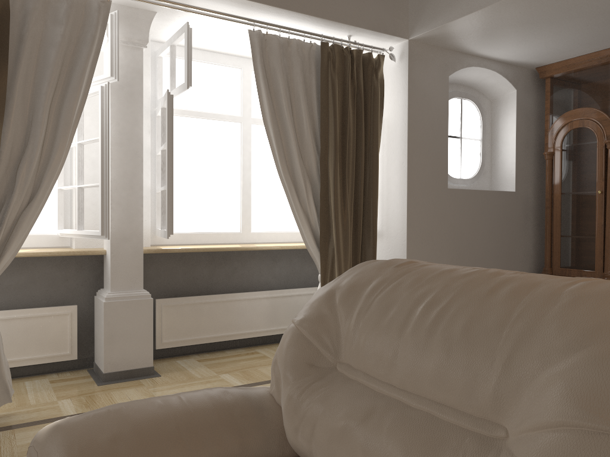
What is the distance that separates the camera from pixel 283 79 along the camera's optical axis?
3.44 meters

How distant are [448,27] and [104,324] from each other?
294 centimetres

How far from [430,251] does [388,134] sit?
0.94 meters

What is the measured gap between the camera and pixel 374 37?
3.76 meters

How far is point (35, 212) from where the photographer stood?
273cm

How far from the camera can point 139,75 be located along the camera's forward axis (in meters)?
3.33

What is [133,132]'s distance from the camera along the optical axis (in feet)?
10.9

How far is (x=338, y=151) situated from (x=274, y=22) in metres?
0.95

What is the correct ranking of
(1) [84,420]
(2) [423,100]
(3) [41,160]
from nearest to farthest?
(1) [84,420] → (3) [41,160] → (2) [423,100]

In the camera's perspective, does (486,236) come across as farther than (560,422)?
Yes

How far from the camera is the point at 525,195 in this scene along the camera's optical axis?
4.52 m

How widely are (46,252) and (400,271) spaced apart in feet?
8.57

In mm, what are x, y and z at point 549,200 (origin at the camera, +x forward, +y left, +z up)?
(4412, -2042, 236)

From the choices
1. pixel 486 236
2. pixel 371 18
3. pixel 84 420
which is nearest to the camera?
pixel 84 420

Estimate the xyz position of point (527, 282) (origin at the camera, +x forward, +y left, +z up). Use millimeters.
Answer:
(1003, -422, -102)

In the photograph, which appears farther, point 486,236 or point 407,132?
point 486,236

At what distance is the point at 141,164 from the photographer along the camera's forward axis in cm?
335

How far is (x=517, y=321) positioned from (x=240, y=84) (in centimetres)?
368

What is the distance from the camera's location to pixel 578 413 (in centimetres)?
71

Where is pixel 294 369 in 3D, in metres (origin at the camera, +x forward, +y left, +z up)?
(1.25, 0.02, -0.33)

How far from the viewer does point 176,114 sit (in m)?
3.94

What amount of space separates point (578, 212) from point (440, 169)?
1228 millimetres

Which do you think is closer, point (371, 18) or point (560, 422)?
point (560, 422)
